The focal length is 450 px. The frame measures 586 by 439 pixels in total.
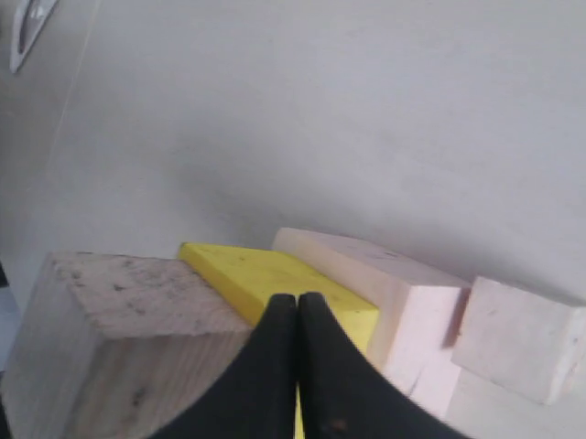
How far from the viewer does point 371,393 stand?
7.2 centimetres

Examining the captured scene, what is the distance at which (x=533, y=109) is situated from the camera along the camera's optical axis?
22.8cm

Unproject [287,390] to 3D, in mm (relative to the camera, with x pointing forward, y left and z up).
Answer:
(77, 1, -32)

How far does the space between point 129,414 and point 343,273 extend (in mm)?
99

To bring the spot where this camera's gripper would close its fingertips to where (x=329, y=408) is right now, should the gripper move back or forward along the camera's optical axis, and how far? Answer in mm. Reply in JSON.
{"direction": "back", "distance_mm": 52}

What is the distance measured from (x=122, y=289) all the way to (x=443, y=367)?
150 millimetres

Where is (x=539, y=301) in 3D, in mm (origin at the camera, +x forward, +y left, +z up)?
(175, -96, -39)

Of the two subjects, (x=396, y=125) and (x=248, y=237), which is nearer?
(x=396, y=125)

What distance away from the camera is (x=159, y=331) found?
117 mm

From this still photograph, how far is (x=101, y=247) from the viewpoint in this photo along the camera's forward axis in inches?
21.54

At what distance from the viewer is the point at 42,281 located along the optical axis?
0.442ft

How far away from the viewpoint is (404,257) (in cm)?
24.9

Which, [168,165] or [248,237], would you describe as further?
[168,165]

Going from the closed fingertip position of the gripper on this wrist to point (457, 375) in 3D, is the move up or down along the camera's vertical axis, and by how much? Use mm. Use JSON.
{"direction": "down", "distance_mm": 52}

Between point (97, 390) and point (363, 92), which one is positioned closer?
point (97, 390)

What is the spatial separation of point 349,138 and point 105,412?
232 millimetres

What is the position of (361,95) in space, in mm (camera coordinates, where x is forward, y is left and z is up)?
(306, -47, 72)

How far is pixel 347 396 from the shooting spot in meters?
0.072

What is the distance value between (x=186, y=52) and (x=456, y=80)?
1.025 feet

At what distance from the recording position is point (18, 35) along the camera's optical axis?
38.45 inches

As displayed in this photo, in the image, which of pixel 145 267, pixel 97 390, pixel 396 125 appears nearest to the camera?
pixel 97 390

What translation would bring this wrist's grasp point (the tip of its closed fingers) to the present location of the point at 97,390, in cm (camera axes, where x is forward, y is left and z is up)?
(-1.2, 4.8, -1.1)

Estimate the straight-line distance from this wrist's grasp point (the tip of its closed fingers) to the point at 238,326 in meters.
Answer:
0.023

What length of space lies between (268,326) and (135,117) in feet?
1.617

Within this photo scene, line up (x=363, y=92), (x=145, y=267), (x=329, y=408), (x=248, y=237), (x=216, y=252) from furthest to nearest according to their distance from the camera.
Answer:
(x=248, y=237), (x=363, y=92), (x=216, y=252), (x=145, y=267), (x=329, y=408)

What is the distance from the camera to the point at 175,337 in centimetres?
11.9

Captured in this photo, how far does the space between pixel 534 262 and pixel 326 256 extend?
101 mm
